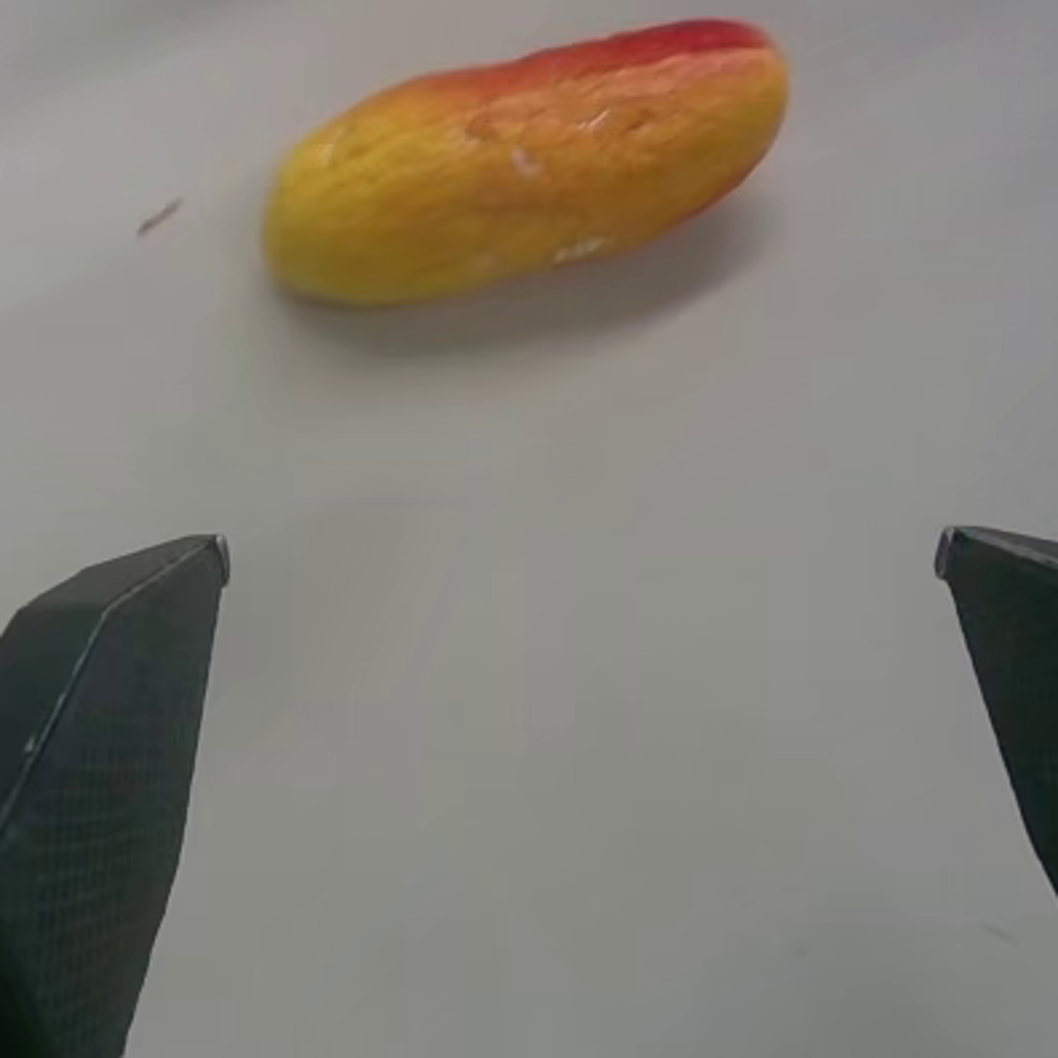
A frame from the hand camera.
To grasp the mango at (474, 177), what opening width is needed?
4.1 centimetres
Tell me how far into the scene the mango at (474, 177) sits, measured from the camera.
20.0 centimetres
